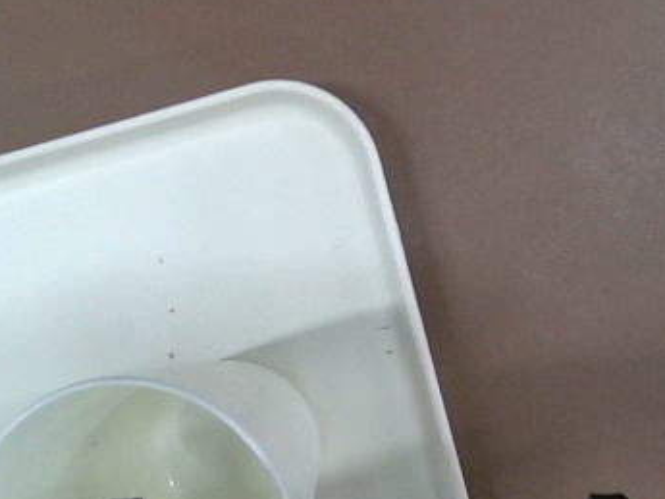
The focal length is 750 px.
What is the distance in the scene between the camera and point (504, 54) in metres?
0.237

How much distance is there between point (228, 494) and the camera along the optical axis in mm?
249

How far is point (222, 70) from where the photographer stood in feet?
0.827

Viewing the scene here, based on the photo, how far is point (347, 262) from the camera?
9.56 inches

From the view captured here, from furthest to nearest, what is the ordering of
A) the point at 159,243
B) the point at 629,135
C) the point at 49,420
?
the point at 159,243, the point at 629,135, the point at 49,420

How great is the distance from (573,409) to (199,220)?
0.137 metres

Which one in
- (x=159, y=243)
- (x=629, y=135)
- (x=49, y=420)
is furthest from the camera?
(x=159, y=243)

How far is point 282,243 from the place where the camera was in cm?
24.6

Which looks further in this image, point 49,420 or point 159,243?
point 159,243

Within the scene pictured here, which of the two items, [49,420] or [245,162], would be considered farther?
[245,162]

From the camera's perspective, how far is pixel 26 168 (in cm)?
25.8

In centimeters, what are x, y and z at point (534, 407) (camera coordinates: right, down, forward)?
(6.6, 5.2, 23.8)

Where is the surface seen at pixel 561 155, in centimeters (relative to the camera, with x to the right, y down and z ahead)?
(7.4, -3.1, 23.4)

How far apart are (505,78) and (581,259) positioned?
0.064 meters

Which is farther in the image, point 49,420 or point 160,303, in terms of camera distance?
point 160,303

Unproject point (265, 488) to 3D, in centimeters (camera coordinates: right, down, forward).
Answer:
(-2.1, 7.7, 24.6)

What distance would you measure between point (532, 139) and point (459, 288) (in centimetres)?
5.4

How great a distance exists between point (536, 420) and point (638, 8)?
0.452ft

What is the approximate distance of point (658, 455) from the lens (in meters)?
0.232

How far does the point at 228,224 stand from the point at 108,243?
1.61 inches

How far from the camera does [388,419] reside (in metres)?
0.242

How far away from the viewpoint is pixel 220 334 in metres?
0.251

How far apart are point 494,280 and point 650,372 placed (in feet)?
0.192
